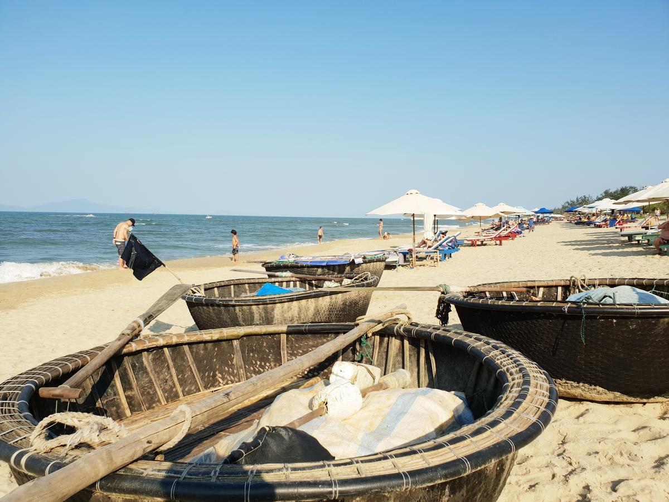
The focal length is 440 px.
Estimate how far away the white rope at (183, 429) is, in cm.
198.2
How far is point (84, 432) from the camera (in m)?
1.73
